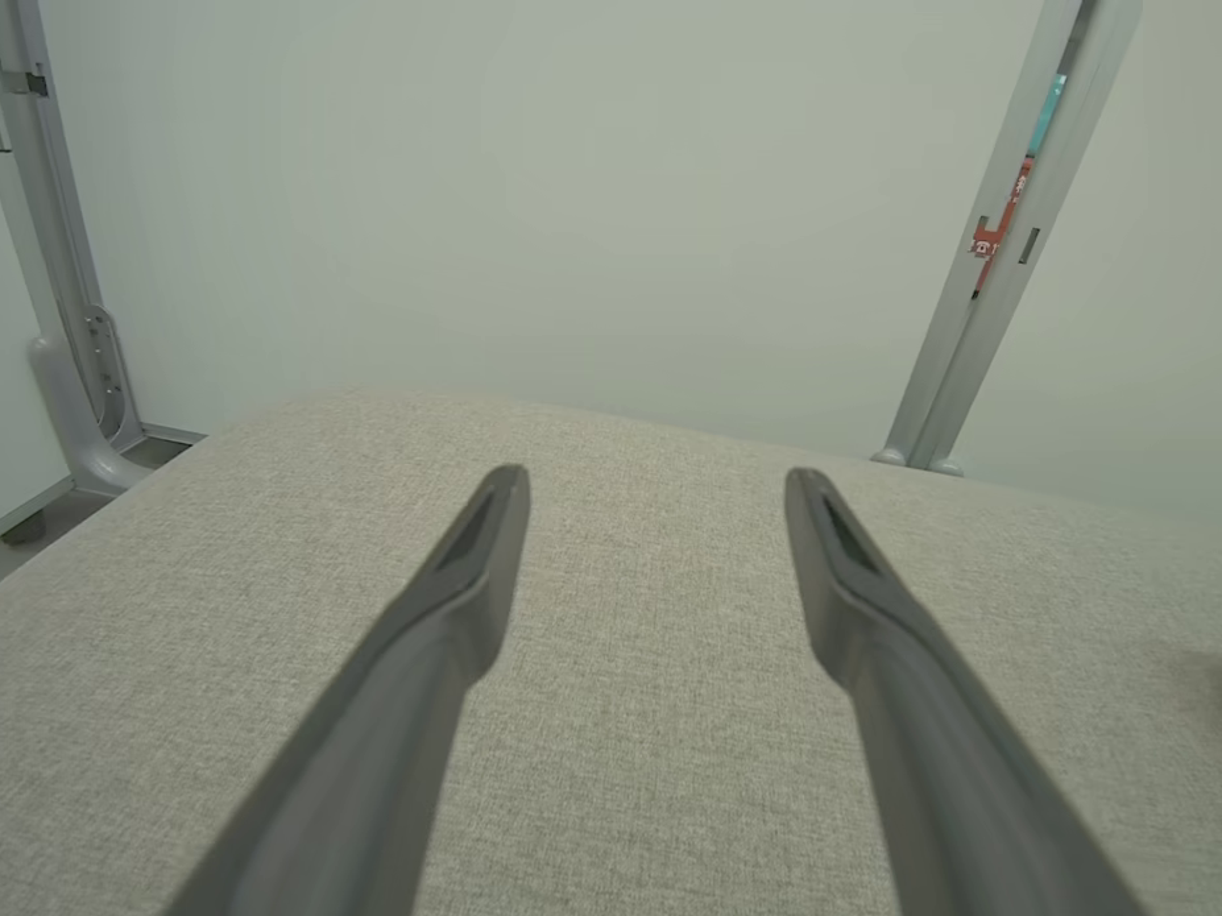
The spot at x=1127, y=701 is 0.0cm above the table.
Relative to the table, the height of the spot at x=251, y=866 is 13.8cm.
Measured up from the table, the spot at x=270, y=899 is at 13.8cm.
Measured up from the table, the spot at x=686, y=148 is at 14.4cm.
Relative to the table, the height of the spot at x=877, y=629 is 14.5cm.
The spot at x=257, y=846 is 13.8cm above the table.
